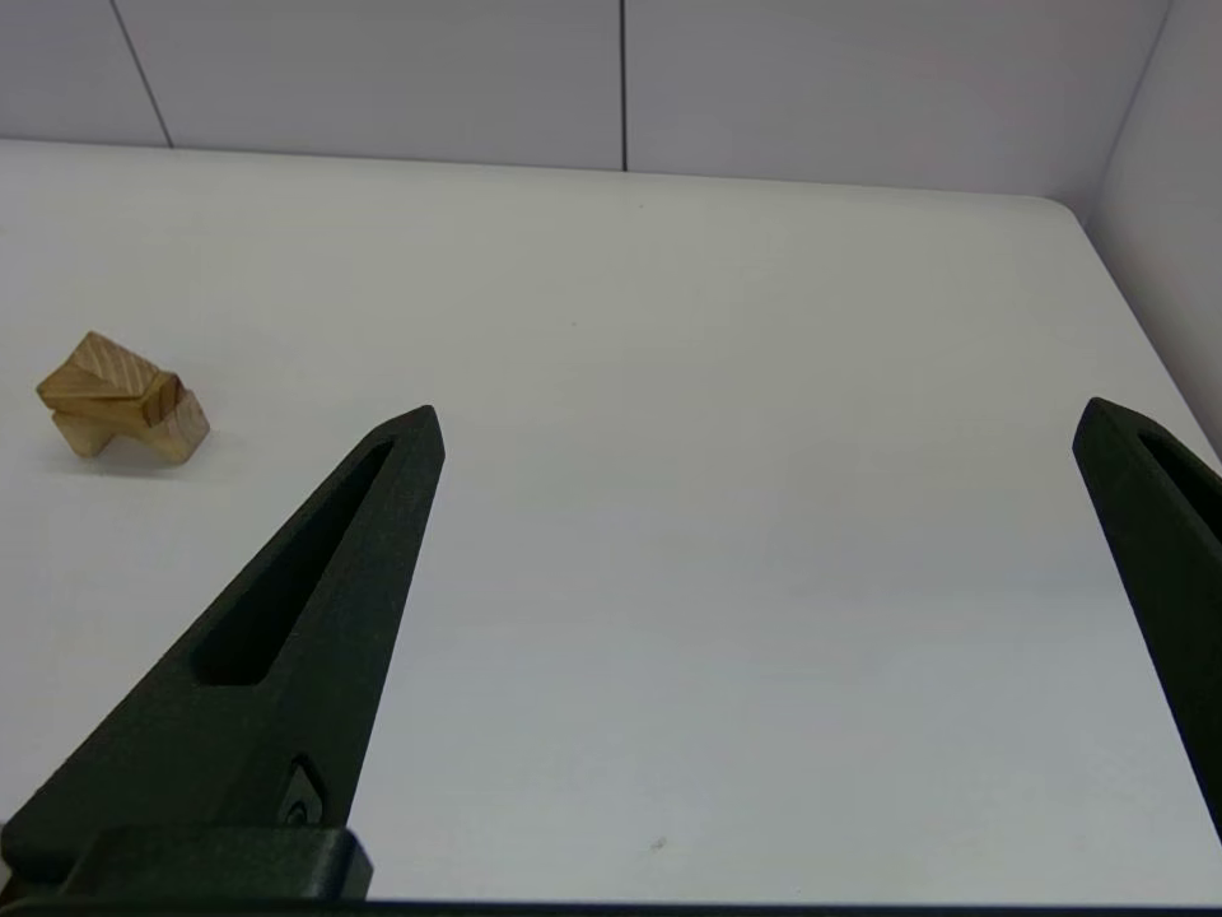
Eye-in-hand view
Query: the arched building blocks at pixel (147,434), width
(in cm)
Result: Approximately 7.7 cm.
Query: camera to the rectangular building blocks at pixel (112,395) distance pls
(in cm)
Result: Around 40.6 cm.
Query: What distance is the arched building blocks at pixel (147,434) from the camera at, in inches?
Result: Roughly 16.3 in from the viewpoint.
